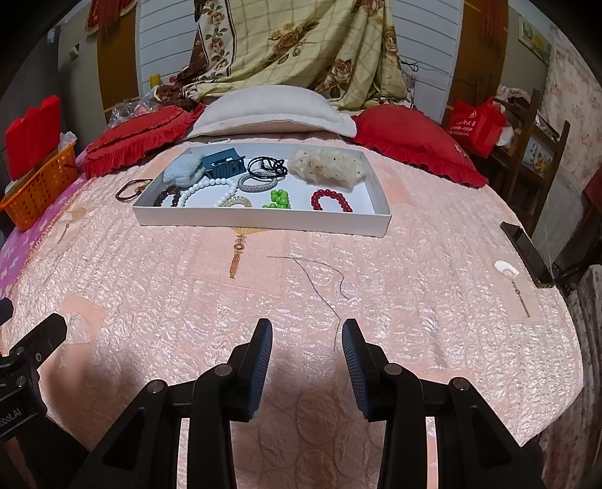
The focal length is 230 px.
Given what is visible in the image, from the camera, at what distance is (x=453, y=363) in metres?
0.169

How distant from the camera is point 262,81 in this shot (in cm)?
73.2

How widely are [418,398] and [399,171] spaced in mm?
452

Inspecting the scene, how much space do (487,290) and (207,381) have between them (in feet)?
1.026

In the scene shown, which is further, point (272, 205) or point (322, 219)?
point (272, 205)

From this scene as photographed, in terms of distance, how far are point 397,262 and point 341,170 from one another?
0.162 m

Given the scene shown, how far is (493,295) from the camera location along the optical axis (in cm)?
22.3

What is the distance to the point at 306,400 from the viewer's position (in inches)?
5.99

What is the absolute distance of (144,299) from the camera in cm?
19.5

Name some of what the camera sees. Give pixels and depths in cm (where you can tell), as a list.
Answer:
- dark phone (527, 254)
- white tray (263, 222): 26.2 cm
- brown hair tie (130, 190)
- cream scrunchie (327, 166): 31.0 cm
- white bead bracelet (205, 190)
- thin dark chain (316, 288)

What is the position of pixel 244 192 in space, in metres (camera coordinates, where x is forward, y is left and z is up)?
(0.316, 0.085, 0.108)

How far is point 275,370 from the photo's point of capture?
16.6cm

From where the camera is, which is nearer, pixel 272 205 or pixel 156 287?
pixel 156 287

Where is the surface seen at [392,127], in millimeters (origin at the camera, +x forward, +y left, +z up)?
(463, -219, 342)

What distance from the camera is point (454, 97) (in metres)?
0.825

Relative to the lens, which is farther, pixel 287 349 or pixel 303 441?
pixel 287 349

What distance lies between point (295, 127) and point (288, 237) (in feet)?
1.148

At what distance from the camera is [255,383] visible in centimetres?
7.8
